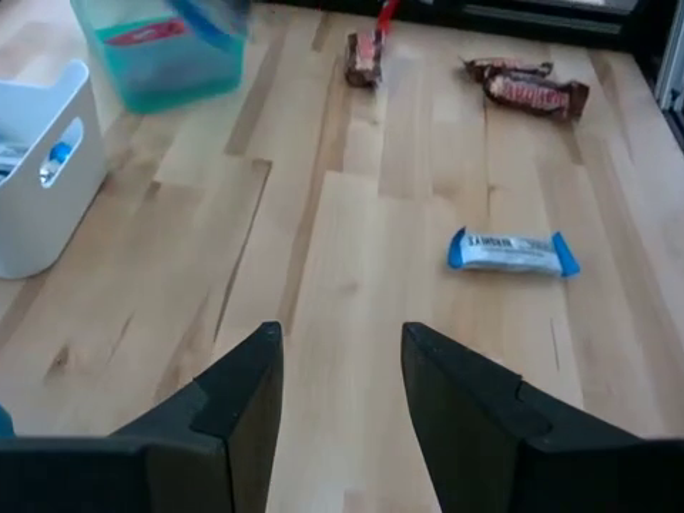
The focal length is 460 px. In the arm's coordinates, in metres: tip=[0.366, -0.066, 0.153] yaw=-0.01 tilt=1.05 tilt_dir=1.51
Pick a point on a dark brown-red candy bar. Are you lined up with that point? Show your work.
Dark brown-red candy bar: pixel (523, 91)
Spot straight below the gripper: (295, 501)
Offset right in the image ≈ 0.208 m
Offset up in the image ≈ 0.345 m
Image right, in the arm's axes = (cos(yaw), sin(yaw)) = (cos(-0.01), sin(-0.01)) = (1.000, -0.010)
Image up, in the arm's axes = (-sin(yaw), cos(yaw)) = (0.010, 1.000)
Move = offset right × image right + offset up × image up = 0.208 × (1.000, -0.010) + 0.345 × (0.010, 1.000) = (0.211, 0.343) m
Goal = tip + move = (0.366, -0.066) + (0.211, 0.343) = (0.577, 0.277) m
Distance to move = √(0.211² + 0.343²) = 0.403 m
Lined up (within 0.02 m)? 0.403 ≥ 0.02, so no
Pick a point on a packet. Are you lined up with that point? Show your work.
Packet: pixel (508, 254)
Spot straight below the gripper: (295, 501)
Offset right in the image ≈ 0.142 m
Offset up in the image ≈ 0.150 m
Image right, in the arm's axes = (cos(yaw), sin(yaw)) = (cos(-0.01), sin(-0.01)) = (1.000, -0.010)
Image up, in the arm's axes = (-sin(yaw), cos(yaw)) = (0.010, 1.000)
Move = offset right × image right + offset up × image up = 0.142 × (1.000, -0.010) + 0.150 × (0.010, 1.000) = (0.143, 0.149) m
Goal = tip + move = (0.366, -0.066) + (0.143, 0.149) = (0.509, 0.083) m
Distance to move = √(0.143² + 0.149²) = 0.207 m
Lined up (within 0.02 m)? 0.207 ≥ 0.02, so no
